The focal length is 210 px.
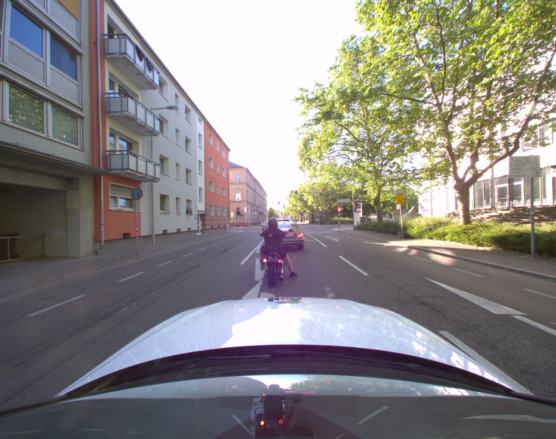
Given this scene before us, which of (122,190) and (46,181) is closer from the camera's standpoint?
(46,181)

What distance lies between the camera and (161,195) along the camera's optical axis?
586 inches

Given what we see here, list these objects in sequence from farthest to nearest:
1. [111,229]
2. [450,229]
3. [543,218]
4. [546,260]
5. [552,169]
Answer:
[552,169] → [543,218] → [450,229] → [111,229] → [546,260]

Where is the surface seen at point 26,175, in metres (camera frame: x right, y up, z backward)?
(-9.19, 1.52, -7.47)

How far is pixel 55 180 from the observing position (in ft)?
27.6

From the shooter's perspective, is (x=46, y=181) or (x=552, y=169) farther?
(x=552, y=169)

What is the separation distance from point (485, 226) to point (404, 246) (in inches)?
144

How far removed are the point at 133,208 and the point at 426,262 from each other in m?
14.8

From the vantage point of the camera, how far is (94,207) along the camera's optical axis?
9.52 meters

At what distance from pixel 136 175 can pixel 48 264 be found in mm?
4924

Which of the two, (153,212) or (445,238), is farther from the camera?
(153,212)

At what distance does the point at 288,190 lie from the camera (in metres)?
75.5

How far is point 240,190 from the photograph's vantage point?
4890 centimetres

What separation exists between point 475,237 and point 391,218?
852 centimetres

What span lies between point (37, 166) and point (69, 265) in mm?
3601

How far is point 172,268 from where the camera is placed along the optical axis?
23.2 ft

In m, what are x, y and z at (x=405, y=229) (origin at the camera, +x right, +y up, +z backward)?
(9.04, -0.82, -15.21)

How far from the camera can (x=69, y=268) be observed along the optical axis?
7128 millimetres

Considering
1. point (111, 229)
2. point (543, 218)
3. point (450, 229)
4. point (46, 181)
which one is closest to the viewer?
point (46, 181)

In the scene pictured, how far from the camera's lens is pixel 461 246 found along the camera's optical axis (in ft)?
32.6

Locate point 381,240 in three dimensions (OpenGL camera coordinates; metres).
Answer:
(7.04, -1.56, -14.77)

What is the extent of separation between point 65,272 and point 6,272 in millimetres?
1495

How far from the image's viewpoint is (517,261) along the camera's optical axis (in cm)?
684
